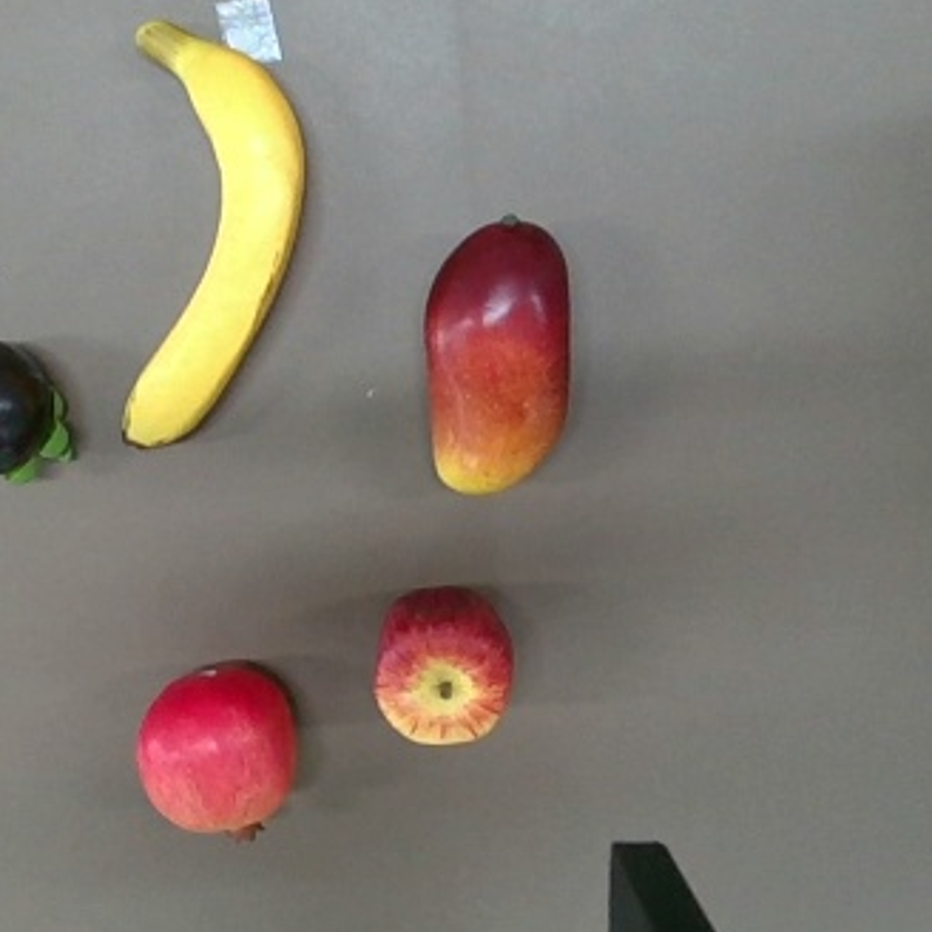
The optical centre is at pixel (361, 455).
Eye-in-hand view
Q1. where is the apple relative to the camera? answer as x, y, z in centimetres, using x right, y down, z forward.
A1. 3.9, 9.4, 49.2

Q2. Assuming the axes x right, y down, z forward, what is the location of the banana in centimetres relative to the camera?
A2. -6.0, -9.7, 47.7

